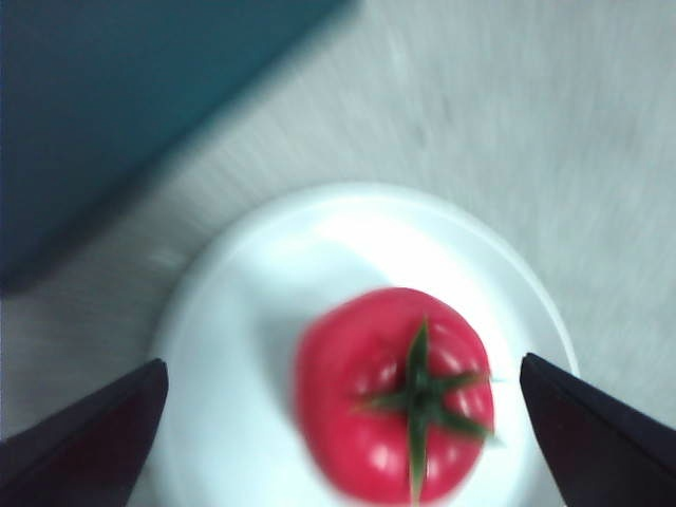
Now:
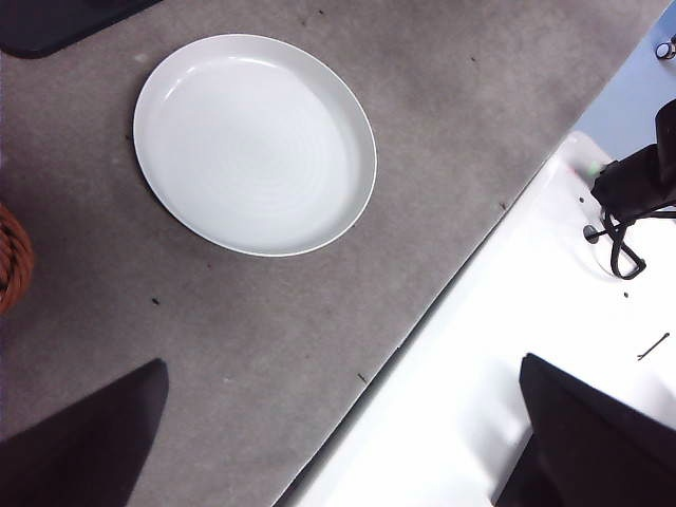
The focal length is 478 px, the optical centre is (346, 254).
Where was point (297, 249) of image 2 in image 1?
out of view
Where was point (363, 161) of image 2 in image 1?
hidden
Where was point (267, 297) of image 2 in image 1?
out of view
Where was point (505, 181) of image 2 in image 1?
out of view
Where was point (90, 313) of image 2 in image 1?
out of view
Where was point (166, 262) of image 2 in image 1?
out of view
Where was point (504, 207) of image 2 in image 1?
out of view
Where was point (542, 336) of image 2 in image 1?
out of view
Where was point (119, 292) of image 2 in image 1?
out of view
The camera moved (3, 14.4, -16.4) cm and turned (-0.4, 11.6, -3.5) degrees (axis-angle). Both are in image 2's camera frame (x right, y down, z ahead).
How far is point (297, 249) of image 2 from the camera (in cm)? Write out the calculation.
In image 1: out of view, so can't triangulate
Estimated depth ≈ 36.2 cm
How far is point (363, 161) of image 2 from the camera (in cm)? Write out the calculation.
In image 1: hidden, so can't triangulate
Estimated depth ≈ 40.9 cm
